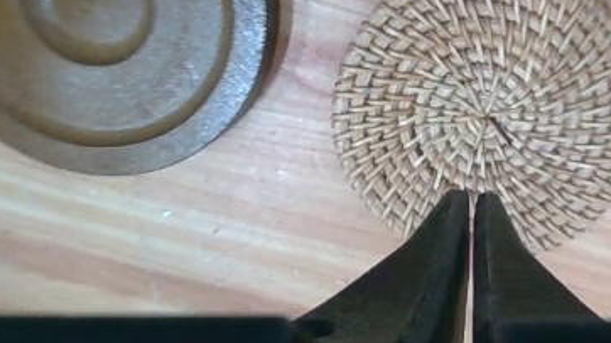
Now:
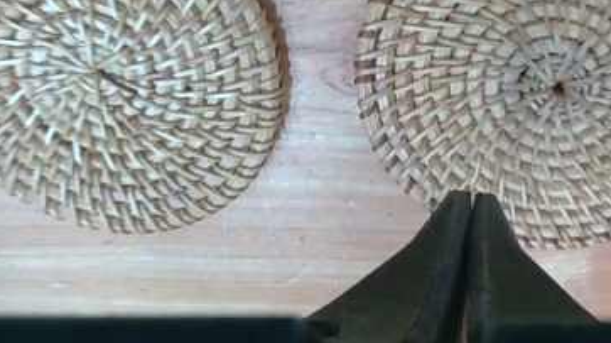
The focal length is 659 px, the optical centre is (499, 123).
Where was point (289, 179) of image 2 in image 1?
[592, 244]
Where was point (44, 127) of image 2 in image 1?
[419, 152]
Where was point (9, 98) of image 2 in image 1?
[402, 120]
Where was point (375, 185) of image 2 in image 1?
out of view
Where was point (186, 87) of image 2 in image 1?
[555, 149]
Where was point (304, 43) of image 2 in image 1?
out of view
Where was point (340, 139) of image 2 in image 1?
out of view
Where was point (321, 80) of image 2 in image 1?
out of view
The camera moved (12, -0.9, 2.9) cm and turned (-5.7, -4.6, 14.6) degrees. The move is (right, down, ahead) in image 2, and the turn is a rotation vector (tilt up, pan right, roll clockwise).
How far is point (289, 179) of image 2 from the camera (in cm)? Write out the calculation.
Same point in image 1: (592, 244)
Lens distortion: small
Without the rotation = (592, 244) rotated by (5.7, 4.6, -14.6) degrees = (664, 145)
Parallax in x = 664 - 289 = 375 px
Pixels from centre = 664 - 499 = 165 px
Depth = (focal length * move right - pixels from centre * move ahead) / parallax = (659 * 12 - 165 * 2.9) / 375 = (7908 - 478.5) / 375 = 7429.5 / 375 = 19.8 cm
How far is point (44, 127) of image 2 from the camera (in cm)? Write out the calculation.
Same point in image 1: (419, 152)
Lens distortion: too large to triangulate
Estimated depth ~ 18.3 cm
